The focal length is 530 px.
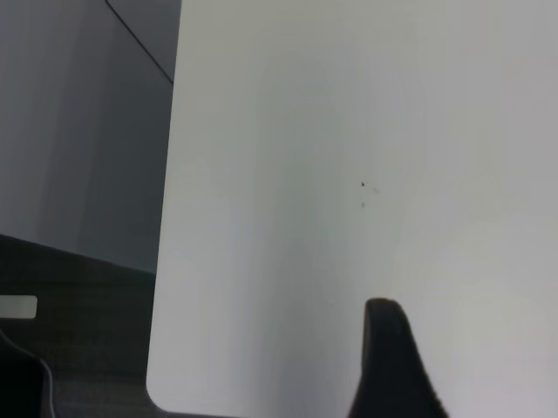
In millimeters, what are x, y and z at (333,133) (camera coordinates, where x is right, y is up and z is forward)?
(52, 87, 569)

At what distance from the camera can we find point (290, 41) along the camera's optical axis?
0.604 metres

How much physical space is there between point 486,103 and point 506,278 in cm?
17.8

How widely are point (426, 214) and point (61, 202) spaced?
0.592 meters

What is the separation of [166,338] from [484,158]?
370 mm

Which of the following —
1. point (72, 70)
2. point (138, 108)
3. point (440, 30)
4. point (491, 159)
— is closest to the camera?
point (491, 159)

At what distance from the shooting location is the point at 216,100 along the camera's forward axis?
60.3 cm

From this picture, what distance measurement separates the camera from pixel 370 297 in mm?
524

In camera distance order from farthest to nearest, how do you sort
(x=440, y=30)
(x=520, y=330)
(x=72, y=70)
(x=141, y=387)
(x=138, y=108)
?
1. (x=141, y=387)
2. (x=138, y=108)
3. (x=72, y=70)
4. (x=440, y=30)
5. (x=520, y=330)

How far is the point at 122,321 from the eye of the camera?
1.524 metres

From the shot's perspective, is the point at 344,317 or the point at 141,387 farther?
the point at 141,387

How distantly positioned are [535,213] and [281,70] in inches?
11.92

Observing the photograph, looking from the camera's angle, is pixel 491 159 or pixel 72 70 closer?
pixel 491 159

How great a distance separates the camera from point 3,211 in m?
0.736

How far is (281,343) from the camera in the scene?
52.9 cm

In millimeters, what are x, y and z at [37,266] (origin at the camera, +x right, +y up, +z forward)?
(-742, -155, 1614)

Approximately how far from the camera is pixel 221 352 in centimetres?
53.8

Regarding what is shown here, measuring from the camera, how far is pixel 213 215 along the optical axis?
1.877 feet

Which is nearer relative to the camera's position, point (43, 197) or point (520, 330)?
point (520, 330)

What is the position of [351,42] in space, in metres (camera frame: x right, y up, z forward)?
(0.073, 0.191, 0.590)

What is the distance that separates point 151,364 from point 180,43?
14.29 inches

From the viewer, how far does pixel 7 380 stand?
1431 millimetres

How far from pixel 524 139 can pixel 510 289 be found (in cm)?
14.9
